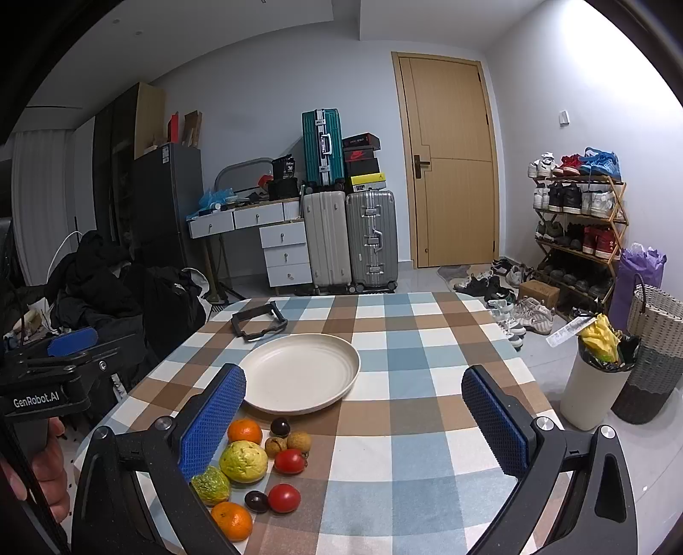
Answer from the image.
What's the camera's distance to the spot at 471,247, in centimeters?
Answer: 238.2
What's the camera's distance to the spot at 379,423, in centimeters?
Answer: 29.3
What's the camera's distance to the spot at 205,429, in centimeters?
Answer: 7.1
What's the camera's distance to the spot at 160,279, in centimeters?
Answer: 78.9
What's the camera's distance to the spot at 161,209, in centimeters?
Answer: 168.6
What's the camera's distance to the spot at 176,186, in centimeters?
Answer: 166.1
